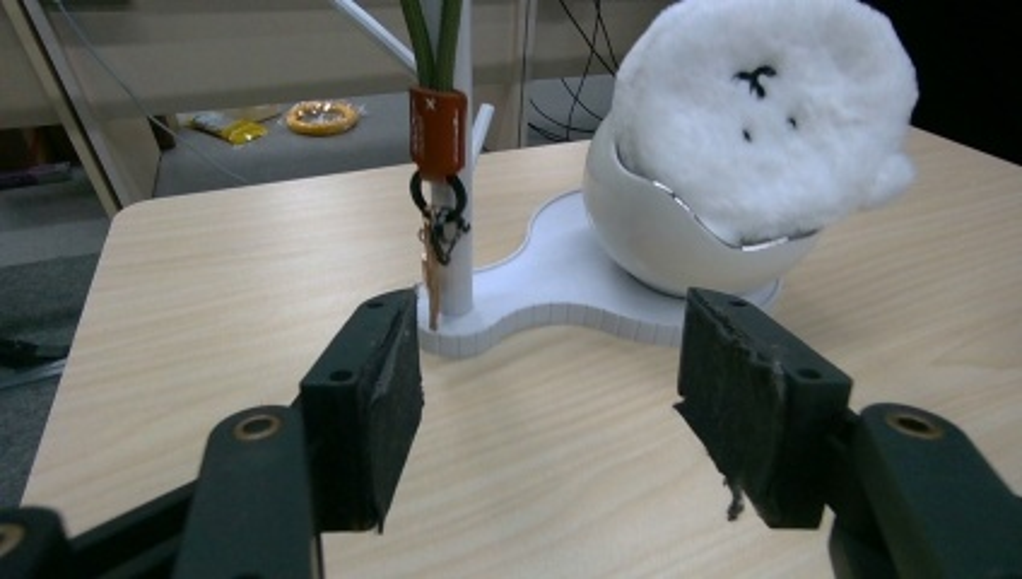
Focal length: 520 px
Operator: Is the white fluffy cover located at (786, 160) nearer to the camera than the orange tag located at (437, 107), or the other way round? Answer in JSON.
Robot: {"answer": "orange tag"}
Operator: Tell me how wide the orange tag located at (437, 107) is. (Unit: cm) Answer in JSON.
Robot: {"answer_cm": 2.1}
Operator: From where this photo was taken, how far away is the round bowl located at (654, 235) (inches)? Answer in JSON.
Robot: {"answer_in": 10.2}
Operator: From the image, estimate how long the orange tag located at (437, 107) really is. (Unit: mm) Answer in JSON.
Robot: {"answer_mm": 34}
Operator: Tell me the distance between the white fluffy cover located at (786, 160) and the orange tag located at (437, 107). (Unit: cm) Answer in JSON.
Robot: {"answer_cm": 17.4}
